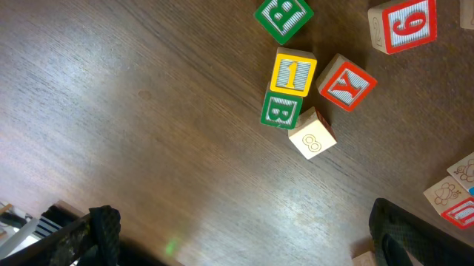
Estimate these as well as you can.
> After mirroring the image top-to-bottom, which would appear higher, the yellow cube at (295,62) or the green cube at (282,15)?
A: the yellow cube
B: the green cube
A: the yellow cube
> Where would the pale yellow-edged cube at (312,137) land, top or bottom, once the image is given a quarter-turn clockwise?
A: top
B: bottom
B: bottom
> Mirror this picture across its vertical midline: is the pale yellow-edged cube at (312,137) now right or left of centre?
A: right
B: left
B: left
